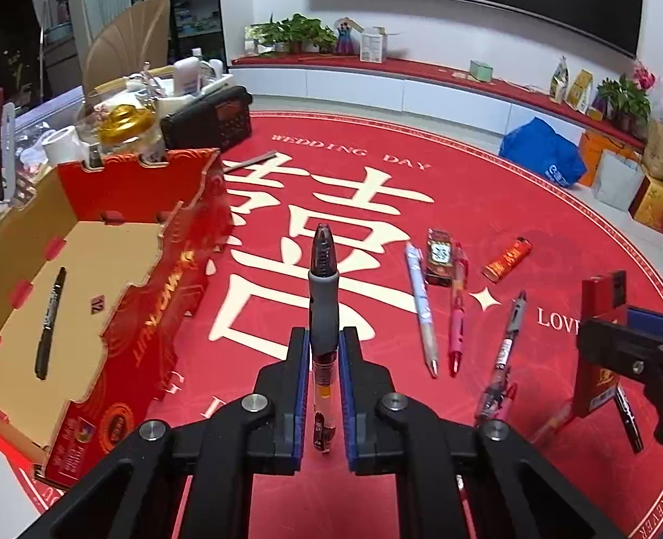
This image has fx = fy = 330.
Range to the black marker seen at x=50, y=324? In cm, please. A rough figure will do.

23

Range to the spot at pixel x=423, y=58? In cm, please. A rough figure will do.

157

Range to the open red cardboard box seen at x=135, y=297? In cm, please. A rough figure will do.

17

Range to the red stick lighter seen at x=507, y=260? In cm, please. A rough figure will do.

29

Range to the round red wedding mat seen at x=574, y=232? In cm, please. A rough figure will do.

34

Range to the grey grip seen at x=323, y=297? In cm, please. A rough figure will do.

11

